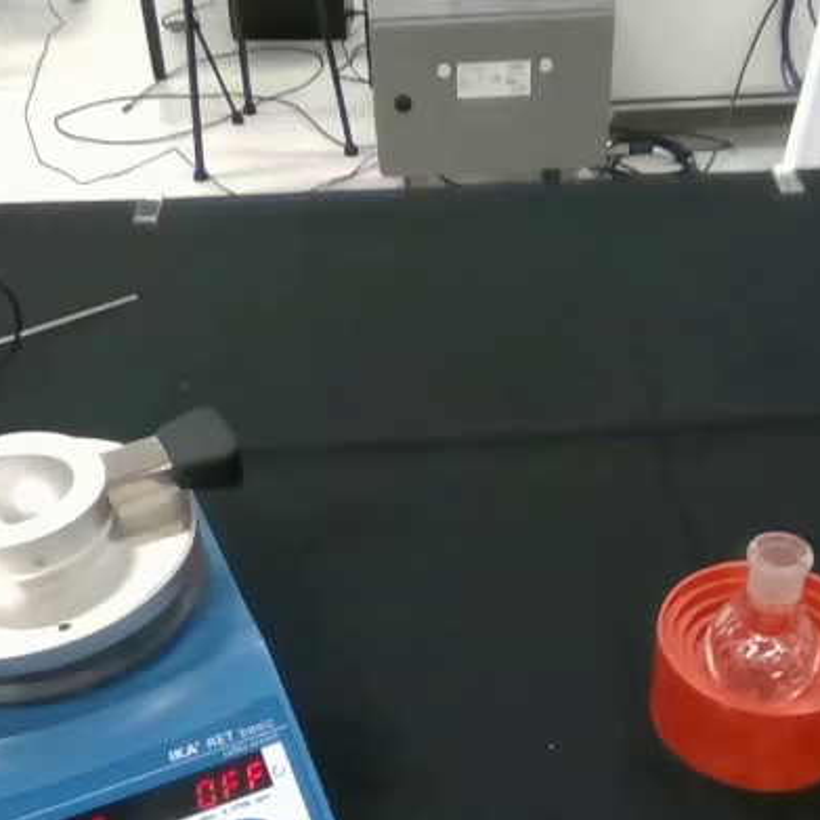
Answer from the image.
Could you estimate how far the stand at x=766, y=724 is from the camera?
A: 2459 millimetres B: 5294 millimetres C: 1142 millimetres D: 531 millimetres
Answer: D
Width across the flask at x=770, y=628, please.
A: 41 millimetres B: 19 millimetres
Answer: A
Length of the flask at x=770, y=628?
A: 139 millimetres B: 78 millimetres
Answer: B
Checking: how far is the flask at x=770, y=628 from my camera right now?
A: 2659 millimetres B: 1209 millimetres C: 550 millimetres
Answer: C
